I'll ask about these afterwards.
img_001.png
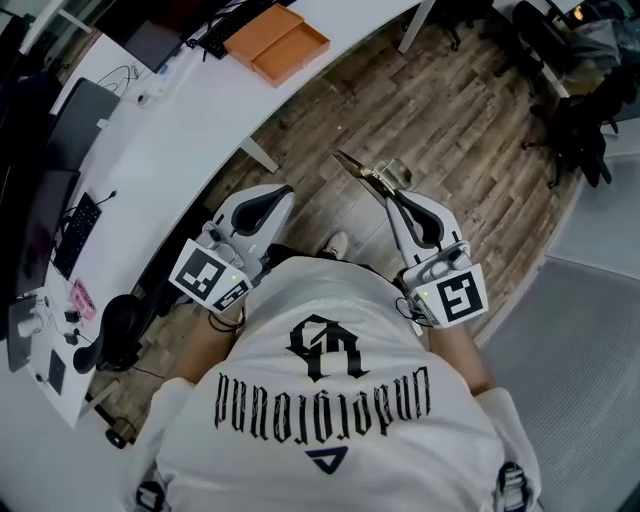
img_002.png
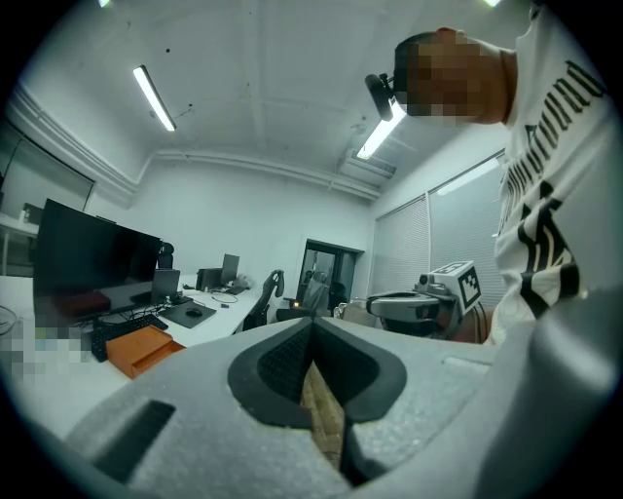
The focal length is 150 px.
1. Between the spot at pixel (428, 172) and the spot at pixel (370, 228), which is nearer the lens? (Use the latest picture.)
the spot at pixel (428, 172)
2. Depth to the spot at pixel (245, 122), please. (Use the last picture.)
about 2.04 metres
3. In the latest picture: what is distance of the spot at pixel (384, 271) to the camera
about 2.21 metres
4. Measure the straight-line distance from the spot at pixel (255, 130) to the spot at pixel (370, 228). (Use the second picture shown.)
about 2.89 metres
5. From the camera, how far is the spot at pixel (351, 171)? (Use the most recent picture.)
about 2.47 metres
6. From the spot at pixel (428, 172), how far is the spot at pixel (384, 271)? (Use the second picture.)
about 1.59 metres
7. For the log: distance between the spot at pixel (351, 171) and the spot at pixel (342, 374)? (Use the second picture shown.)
about 2.90 metres
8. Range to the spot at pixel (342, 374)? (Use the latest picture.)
about 0.07 metres
